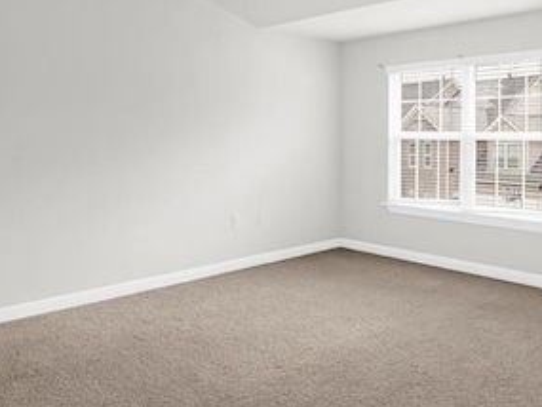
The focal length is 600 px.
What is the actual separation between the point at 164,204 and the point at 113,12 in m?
1.61

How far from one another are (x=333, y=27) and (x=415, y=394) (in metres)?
3.61

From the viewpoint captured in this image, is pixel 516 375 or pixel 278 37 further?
pixel 278 37

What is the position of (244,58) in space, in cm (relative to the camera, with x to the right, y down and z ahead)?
(-23, -137, 564)

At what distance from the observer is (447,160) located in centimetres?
558

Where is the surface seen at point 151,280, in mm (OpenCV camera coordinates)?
(-945, 612, 5294)

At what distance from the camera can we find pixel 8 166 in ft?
15.0

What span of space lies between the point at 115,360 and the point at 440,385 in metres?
1.88

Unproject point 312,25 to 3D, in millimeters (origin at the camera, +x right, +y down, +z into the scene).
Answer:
(395, -1660, 5470)

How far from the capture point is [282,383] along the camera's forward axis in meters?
3.29

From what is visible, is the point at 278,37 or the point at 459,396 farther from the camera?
the point at 278,37

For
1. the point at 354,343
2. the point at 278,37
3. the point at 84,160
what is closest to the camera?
the point at 354,343

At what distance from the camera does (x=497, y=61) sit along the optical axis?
16.2 feet

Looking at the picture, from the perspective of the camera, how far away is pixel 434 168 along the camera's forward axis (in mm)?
5714

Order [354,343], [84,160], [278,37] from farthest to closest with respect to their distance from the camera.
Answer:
[278,37]
[84,160]
[354,343]

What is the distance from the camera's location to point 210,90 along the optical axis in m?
5.45

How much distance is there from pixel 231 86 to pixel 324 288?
2.02 meters

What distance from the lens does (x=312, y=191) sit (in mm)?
6342

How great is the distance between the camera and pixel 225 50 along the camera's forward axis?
5.50 metres

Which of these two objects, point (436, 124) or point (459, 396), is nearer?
point (459, 396)

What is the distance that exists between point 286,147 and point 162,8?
1.78m

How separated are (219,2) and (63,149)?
1813 millimetres

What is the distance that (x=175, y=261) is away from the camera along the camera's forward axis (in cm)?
544
